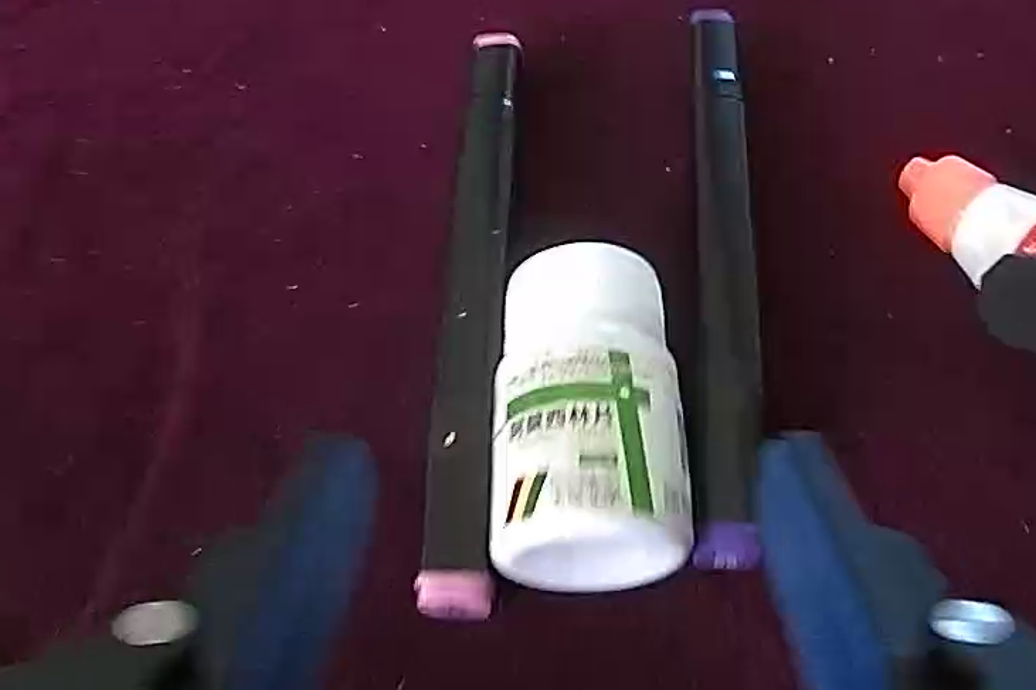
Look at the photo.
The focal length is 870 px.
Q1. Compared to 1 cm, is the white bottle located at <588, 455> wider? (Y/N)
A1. Y.

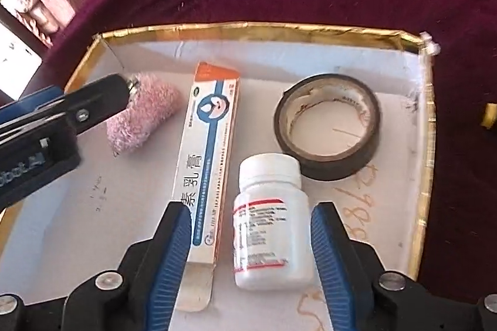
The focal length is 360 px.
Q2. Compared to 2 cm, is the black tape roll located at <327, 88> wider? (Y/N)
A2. Y.

